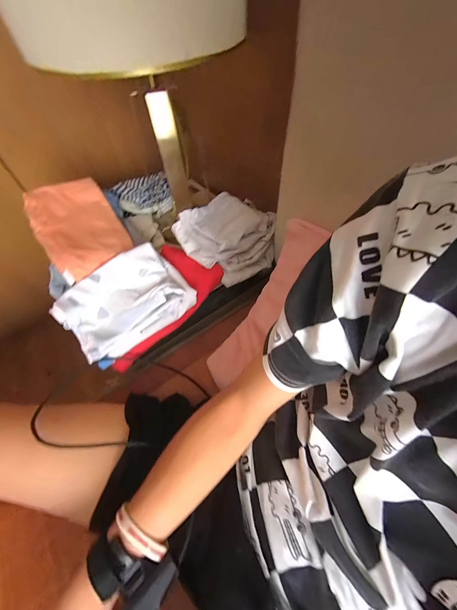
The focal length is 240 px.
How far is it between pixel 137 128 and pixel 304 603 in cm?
125.2

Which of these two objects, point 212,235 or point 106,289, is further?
point 212,235

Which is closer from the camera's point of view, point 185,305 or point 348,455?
point 348,455

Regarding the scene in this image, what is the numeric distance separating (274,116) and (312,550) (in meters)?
0.796

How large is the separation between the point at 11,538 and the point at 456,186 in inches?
28.83

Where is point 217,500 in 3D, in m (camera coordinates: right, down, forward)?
(-0.014, 0.253, 0.308)

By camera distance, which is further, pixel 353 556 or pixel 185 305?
pixel 185 305

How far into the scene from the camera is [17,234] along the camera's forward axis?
3.430 ft

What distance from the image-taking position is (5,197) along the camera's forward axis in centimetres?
96.0

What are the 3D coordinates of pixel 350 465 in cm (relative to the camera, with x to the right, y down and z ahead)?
(12.7, 16.7, 24.8)

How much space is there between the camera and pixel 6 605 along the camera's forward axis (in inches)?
13.71

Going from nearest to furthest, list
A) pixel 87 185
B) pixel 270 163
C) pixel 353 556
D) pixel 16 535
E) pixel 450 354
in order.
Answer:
pixel 450 354, pixel 353 556, pixel 16 535, pixel 87 185, pixel 270 163

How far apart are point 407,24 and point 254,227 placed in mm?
362

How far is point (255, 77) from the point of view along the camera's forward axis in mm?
496

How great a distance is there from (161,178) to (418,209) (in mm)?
689

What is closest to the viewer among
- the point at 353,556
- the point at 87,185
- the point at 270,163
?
the point at 353,556

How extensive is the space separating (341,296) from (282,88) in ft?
1.819

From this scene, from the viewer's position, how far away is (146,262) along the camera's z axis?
1.647 ft

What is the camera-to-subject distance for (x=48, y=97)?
807 millimetres

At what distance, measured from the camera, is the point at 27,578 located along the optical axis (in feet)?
1.235

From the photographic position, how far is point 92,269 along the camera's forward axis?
0.493m

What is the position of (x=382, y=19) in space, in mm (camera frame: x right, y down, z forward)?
(113, -209, 175)

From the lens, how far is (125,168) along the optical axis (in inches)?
42.33
